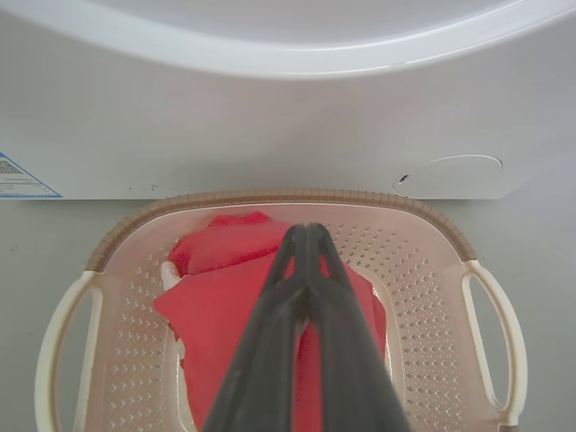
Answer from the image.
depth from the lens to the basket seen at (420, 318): 32.8 centimeters
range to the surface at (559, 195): 48.6 centimeters
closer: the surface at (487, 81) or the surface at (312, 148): The surface at (487, 81)
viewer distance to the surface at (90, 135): 29.1 centimeters
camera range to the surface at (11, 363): 37.3 centimeters
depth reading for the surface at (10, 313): 39.0 centimeters
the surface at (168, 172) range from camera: 34.8 centimeters
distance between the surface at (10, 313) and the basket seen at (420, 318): 44.3 centimeters
